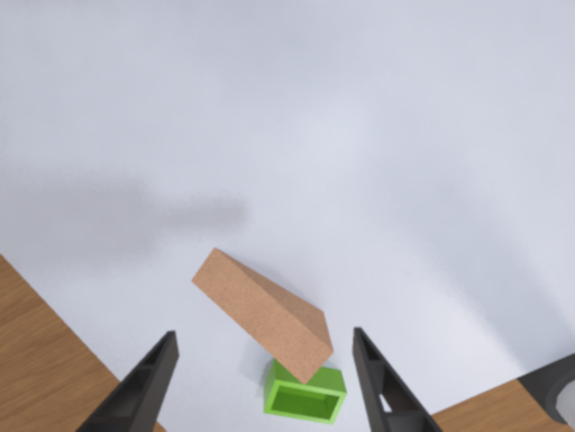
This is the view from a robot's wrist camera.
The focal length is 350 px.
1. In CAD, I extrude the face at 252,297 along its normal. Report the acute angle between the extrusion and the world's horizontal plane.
66°
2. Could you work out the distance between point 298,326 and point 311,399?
0.13 metres
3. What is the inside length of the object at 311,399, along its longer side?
0.07 metres
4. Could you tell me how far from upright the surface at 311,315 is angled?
0°
